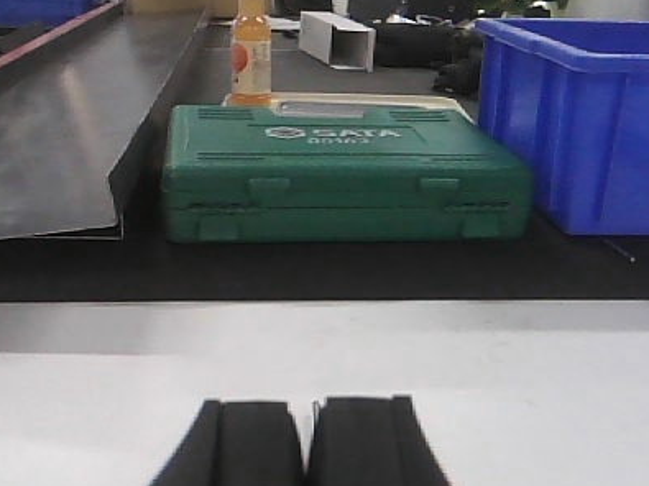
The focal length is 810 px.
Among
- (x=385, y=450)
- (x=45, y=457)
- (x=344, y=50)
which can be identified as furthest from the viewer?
(x=344, y=50)

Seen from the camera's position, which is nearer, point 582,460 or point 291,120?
point 582,460

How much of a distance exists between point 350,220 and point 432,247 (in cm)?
8.2

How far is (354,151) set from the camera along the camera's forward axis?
0.770 meters

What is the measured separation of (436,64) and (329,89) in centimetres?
38.9

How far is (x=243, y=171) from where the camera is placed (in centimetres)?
70.9

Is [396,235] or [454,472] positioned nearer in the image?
[454,472]

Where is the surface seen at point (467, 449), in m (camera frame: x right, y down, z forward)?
(0.091, 0.131, 0.519)

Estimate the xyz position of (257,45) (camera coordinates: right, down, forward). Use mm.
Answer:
(-102, -301, 1235)

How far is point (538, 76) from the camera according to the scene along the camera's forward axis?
0.824 meters

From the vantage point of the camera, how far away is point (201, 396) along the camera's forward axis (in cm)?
56.1

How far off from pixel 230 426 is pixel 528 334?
1.949ft

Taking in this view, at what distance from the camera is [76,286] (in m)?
0.695

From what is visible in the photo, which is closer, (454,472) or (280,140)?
(454,472)

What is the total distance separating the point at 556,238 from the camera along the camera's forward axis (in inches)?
30.76

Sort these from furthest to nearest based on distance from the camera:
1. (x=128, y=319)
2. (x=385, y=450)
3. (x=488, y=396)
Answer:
(x=128, y=319) → (x=488, y=396) → (x=385, y=450)

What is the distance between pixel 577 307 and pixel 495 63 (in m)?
0.351

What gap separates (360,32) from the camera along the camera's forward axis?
1675 millimetres

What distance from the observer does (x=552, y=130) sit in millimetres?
788

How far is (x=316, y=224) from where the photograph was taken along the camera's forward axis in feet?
2.401

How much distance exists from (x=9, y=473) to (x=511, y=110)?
644 mm

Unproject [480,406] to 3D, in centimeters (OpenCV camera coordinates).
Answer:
(10.8, 11.3, 56.7)

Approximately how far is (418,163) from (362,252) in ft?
0.315
